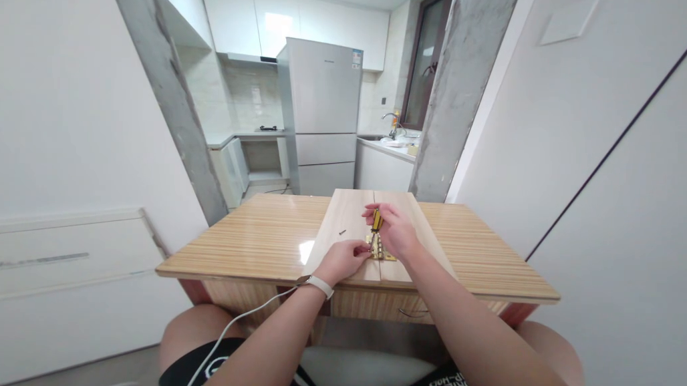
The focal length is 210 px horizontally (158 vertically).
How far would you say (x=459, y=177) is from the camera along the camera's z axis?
2.837 feet

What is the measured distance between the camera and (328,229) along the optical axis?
616 millimetres

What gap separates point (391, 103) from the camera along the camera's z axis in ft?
7.261

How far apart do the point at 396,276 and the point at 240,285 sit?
1.203ft

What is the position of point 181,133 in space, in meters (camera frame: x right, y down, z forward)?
(-0.422, -0.208, 0.561)

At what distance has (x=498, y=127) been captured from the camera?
69.7 cm

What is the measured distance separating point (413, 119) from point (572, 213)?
1.916m

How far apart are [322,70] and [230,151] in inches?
46.92

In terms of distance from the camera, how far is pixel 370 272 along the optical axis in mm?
460

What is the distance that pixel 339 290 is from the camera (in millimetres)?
477

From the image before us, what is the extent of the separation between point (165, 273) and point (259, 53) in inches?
95.65

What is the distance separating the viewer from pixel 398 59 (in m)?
1.948

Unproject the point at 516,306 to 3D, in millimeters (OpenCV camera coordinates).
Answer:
(389, 337, 460)

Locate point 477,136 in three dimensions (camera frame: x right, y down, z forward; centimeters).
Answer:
(50.4, -28.2, 75.0)

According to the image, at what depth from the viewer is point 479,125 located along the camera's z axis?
0.728 metres

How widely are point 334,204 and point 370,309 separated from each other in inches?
16.88

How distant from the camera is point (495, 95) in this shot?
66.4 centimetres
